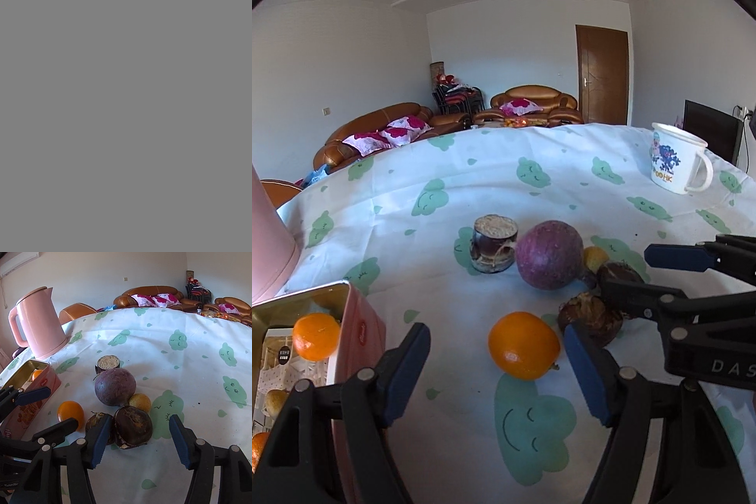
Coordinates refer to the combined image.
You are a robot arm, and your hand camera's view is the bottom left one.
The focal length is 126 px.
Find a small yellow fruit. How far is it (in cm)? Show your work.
Position in the image: (140, 402)
Edge pixels: (131, 397), (151, 406)
Size in the image = √((151 − 131)² + (406 − 397)²) = 22 px
Actual size ≈ 2.5 cm
Depth = focal length × actual size / size in the image = 126 × 2.5 / 22 = 14.3 cm
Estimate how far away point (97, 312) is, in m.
1.083
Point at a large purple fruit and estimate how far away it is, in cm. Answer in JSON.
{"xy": [114, 387], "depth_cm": 13.6}
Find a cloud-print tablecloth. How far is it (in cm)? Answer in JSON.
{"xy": [199, 350], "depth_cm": 24.3}
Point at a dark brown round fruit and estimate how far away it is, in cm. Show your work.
Position in the image: (133, 426)
Edge pixels: (113, 425), (152, 431)
Size in the image = √((152 − 113)² + (431 − 425)²) = 39 px
Actual size ≈ 3.7 cm
Depth = focal length × actual size / size in the image = 126 × 3.7 / 39 = 12.0 cm
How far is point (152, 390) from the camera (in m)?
0.177
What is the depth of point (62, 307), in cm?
165.2
